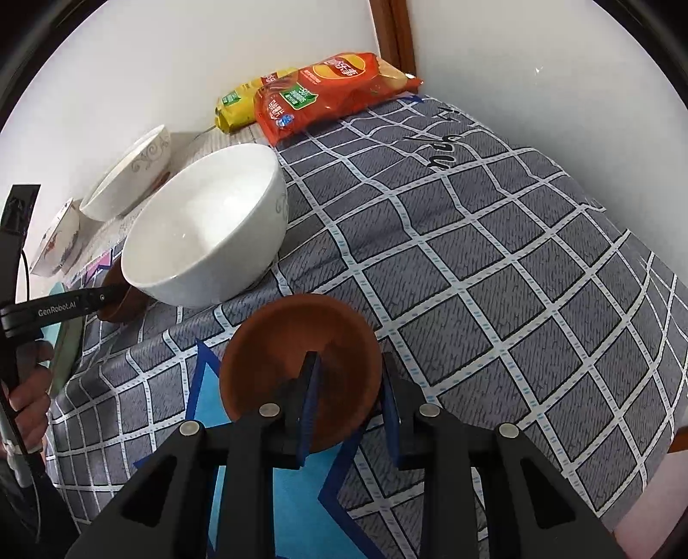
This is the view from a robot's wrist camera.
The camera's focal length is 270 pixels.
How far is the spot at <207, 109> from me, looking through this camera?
approx. 0.356 m
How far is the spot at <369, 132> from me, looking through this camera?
approx. 0.240 m
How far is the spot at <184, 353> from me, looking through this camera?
approx. 0.147 m
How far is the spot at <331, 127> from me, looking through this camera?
approx. 0.262 m
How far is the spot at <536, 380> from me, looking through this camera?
approx. 0.103 m
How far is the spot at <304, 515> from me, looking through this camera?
approx. 0.092 m
